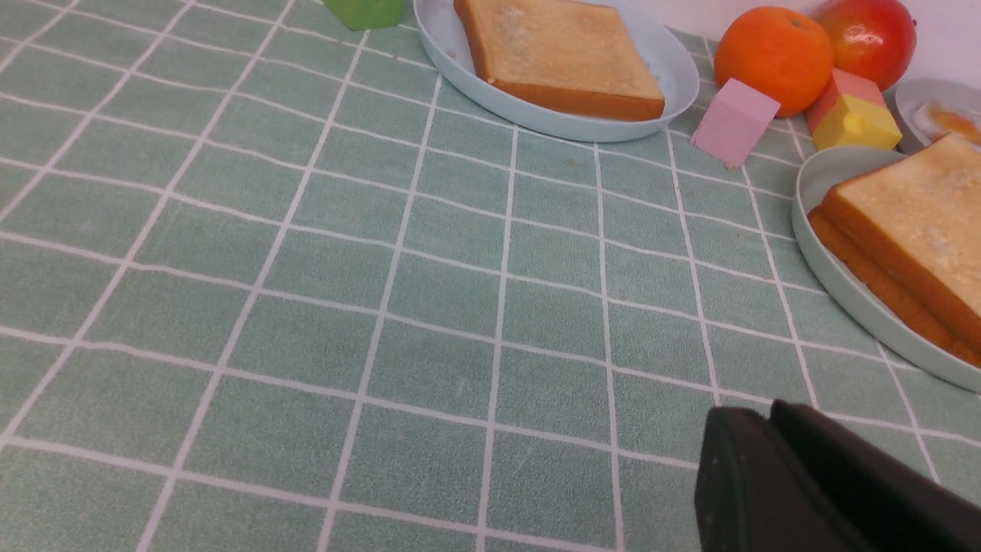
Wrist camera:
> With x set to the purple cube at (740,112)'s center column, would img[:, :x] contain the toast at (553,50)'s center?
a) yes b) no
a) yes
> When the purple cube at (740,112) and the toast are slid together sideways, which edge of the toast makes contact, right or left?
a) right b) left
a) right
